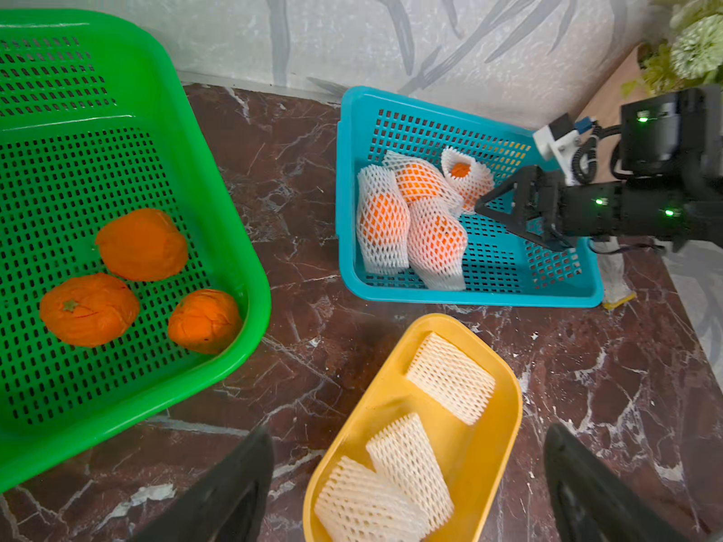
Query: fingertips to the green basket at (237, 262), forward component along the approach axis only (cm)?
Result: 19.0 centimeters
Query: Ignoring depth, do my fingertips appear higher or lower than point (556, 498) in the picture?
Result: higher
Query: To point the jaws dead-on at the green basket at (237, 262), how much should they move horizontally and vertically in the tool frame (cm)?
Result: left: 15.5 centimeters, down: 3.2 centimeters
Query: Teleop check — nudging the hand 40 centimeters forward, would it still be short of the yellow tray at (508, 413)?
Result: no
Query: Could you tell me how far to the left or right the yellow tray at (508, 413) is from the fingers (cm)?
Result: right: 12.0 centimeters
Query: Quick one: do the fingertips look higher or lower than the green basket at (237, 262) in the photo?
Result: lower
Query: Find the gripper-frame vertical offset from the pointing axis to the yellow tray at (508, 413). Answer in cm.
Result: down: 21.4 centimeters
